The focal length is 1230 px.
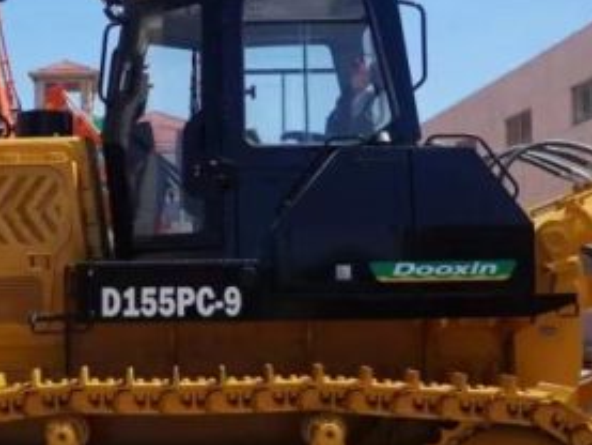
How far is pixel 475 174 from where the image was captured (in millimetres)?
6075

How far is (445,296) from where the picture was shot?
5.99 m

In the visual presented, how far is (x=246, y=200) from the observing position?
602 cm

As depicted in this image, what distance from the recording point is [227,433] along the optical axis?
20.3 feet

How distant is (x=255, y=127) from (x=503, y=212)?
4.12 feet

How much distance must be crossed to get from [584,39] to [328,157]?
114 feet

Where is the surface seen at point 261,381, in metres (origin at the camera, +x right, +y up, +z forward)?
(-0.16, -0.73, 5.62)

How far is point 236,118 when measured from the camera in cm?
609

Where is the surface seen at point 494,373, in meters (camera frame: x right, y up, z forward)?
(1.00, -0.77, 6.47)

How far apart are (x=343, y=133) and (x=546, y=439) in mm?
1741

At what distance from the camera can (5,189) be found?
622 centimetres

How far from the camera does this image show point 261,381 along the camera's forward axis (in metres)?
5.62

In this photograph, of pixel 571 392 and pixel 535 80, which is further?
pixel 535 80

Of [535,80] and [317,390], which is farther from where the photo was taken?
[535,80]

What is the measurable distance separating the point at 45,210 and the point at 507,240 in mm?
2283

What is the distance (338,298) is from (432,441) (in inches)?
36.2

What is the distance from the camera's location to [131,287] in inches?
229

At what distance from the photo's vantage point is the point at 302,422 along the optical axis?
6019 mm

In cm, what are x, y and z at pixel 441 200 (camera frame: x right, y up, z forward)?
(68, 10, 602)

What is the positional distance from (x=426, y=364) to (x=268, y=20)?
6.31ft

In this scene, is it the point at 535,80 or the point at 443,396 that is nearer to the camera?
the point at 443,396
